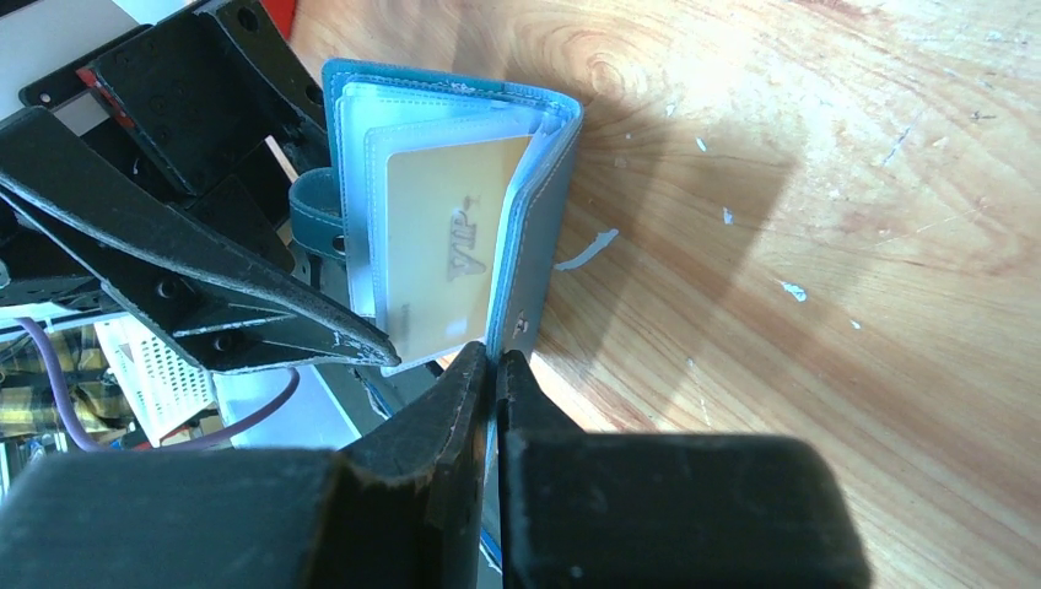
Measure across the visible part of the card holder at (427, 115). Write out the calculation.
Real size ≈ 8.8 cm
Edges: (398, 346), (453, 74)
Size in pixels = √((453 − 398)² + (346 − 74)²) = 278 px
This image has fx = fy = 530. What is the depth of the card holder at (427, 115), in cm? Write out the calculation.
Depth = focal length × real size ÷ size in pixels = 530 × 8.8 ÷ 278 = 16.8 cm
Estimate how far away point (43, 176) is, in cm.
13.6
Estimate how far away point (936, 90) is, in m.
0.105
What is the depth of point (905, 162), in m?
0.111
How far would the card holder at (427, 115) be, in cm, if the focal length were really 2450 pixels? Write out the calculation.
Depth = focal length × real size ÷ size in pixels = 2450 × 8.8 ÷ 278 = 77.6 cm
